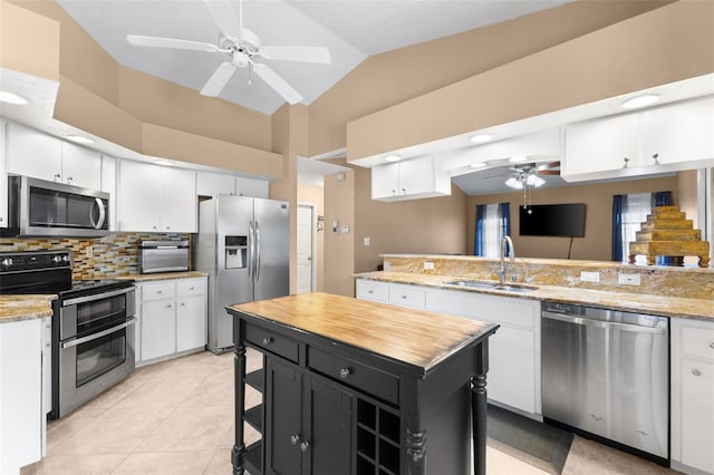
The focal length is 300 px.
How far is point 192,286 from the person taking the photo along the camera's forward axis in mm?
3492

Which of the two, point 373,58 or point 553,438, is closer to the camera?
point 553,438

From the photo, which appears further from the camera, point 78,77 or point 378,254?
point 378,254

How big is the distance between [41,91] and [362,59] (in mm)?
2990

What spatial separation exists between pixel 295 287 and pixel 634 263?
3620 millimetres

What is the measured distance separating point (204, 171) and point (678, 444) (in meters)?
4.75

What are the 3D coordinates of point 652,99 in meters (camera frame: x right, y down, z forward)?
(1.78, -0.83, 1.83)

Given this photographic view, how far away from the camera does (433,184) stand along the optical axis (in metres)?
3.07

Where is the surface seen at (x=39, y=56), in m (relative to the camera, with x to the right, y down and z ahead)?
(-1.70, -0.97, 1.63)

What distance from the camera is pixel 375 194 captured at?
11.8 feet

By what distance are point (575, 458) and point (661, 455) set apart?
17.6 inches

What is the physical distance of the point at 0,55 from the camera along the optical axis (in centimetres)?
154

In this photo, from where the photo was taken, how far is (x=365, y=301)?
1.85 meters

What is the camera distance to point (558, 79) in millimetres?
2047

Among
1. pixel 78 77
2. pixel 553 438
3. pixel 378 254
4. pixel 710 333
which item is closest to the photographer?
pixel 710 333

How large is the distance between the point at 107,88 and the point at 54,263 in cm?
184

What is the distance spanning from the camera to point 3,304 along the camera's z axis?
1798 mm

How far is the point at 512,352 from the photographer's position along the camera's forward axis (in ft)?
7.42

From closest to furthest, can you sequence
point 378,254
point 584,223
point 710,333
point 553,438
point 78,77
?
1. point 710,333
2. point 553,438
3. point 78,77
4. point 378,254
5. point 584,223

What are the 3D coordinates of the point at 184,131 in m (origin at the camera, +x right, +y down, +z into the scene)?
(-2.15, -1.33, 3.79)

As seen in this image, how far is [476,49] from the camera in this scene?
9.13ft

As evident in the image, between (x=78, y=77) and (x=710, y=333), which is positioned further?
(x=78, y=77)

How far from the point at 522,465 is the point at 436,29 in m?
3.52
